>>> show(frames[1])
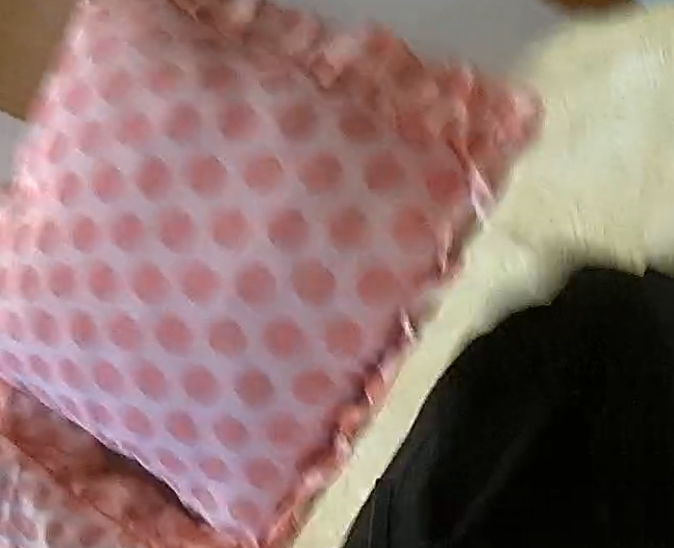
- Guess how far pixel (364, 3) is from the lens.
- 61.1 cm
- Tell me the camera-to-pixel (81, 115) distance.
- 48.4 cm
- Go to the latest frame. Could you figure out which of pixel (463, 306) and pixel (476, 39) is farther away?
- pixel (476, 39)
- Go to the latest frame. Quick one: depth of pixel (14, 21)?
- 57.7 cm
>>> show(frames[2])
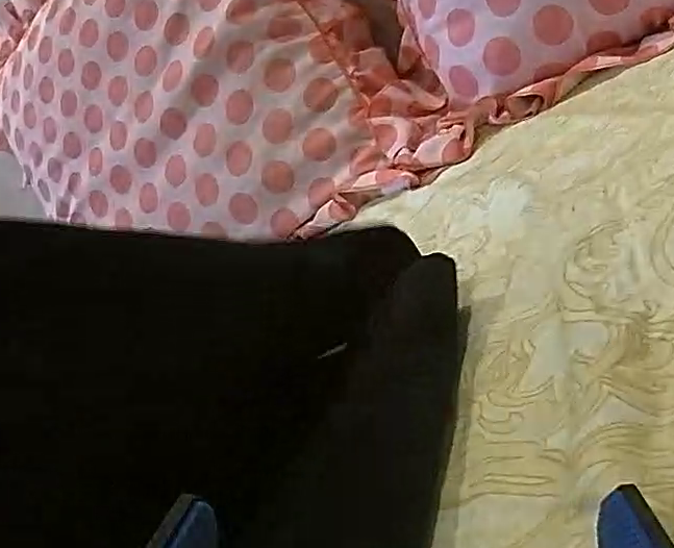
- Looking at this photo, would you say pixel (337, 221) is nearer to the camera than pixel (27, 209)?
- yes
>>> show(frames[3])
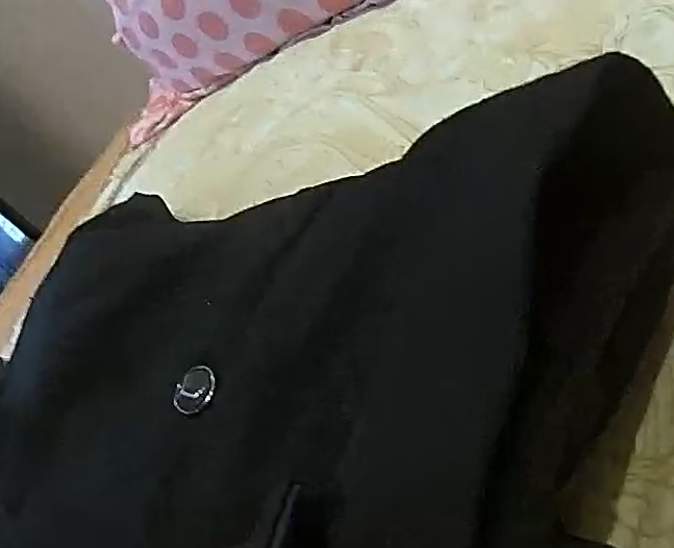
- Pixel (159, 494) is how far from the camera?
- 14.8 cm
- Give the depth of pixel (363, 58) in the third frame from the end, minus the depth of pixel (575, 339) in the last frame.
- 39.7 cm
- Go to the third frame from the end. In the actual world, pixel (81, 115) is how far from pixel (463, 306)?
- 33.9 cm
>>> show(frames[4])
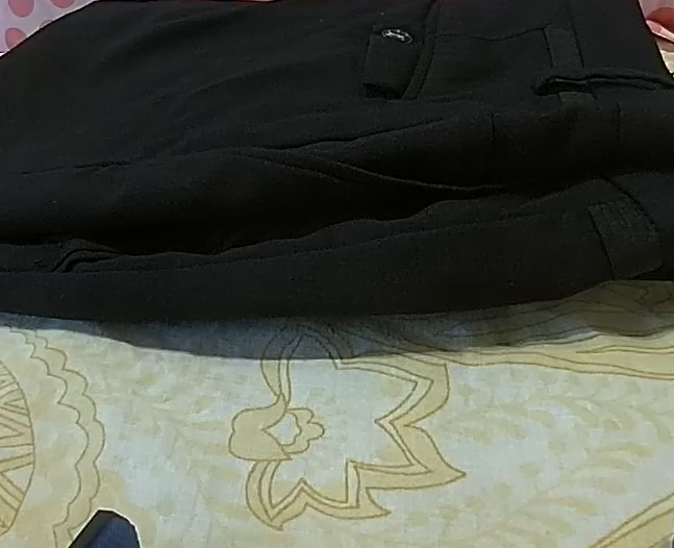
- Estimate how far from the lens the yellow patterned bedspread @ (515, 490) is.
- 11.7 cm
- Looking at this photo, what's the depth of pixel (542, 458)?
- 12.3 cm
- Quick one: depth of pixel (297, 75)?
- 24.4 cm
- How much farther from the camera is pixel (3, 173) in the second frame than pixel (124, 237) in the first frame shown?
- 34.5 cm
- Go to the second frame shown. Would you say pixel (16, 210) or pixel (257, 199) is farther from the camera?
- pixel (16, 210)
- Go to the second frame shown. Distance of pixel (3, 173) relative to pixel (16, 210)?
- 5.9 cm
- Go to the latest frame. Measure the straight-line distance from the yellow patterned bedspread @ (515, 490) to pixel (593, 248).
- 6.1 cm
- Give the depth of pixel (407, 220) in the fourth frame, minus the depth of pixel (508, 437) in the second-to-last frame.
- 6.2 cm
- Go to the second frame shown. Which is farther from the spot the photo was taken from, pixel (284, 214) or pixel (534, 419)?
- pixel (284, 214)
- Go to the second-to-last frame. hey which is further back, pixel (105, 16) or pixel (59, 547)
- pixel (105, 16)
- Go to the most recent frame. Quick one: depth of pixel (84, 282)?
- 16.3 cm
